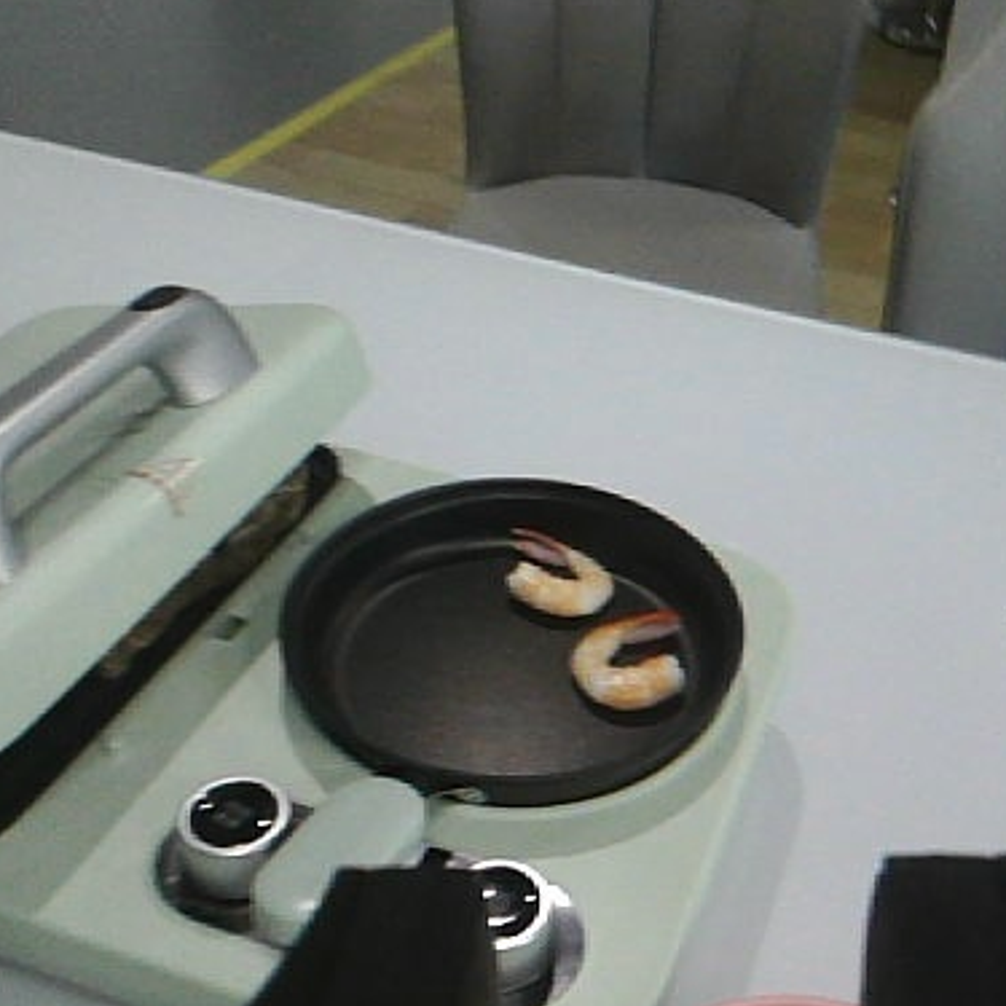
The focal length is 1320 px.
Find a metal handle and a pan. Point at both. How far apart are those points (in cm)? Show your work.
Metal handle: pixel (178, 333), depth ≈ 44.2 cm
Pan: pixel (417, 661), depth ≈ 47.9 cm
Offset in the image plane ≈ 13.2 cm
Depth offset = 47.9 − 44.2 = 3.7 cm
Straight-line distance = √(offset in the image plane² + depth offset²) = √(13.2² + 3.7²) = 13.7 cm
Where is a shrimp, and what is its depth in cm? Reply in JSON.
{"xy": [612, 682], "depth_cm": 46.8}
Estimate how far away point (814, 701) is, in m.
0.56
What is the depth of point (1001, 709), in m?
0.57
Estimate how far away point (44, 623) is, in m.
0.38
